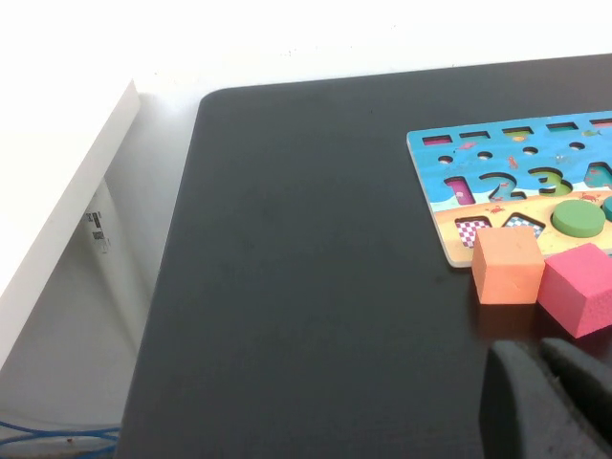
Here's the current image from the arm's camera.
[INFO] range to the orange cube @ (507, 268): 352 millimeters
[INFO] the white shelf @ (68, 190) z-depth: 453 millimeters
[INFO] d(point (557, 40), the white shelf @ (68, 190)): 518 millimeters
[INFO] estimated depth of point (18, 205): 434 millimeters
